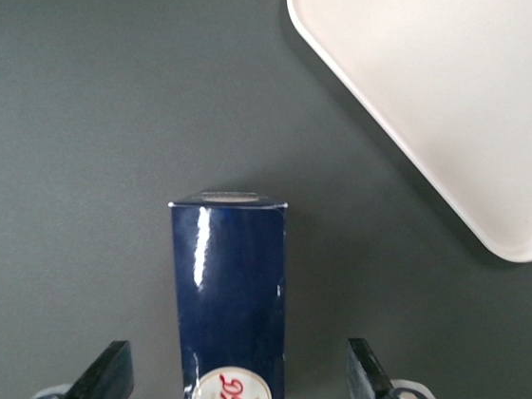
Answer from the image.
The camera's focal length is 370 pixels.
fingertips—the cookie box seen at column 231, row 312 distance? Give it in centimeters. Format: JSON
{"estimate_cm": 4.0}

